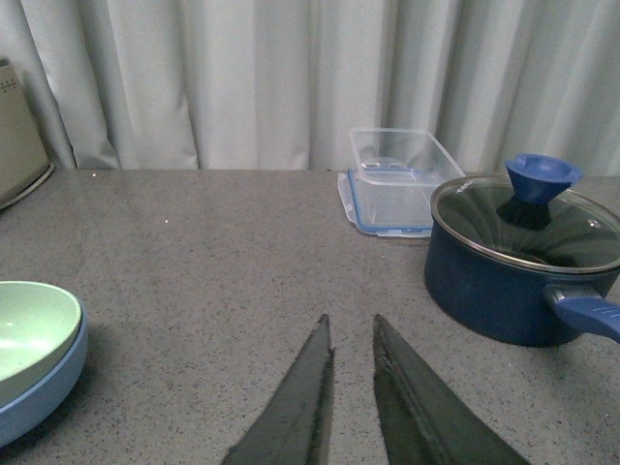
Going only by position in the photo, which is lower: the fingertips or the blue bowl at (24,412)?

the blue bowl at (24,412)

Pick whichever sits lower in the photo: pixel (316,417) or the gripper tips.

pixel (316,417)

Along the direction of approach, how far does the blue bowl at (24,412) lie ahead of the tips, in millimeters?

75 mm

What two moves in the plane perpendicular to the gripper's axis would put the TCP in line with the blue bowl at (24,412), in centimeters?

left: 18.6 cm, then down: 14.3 cm

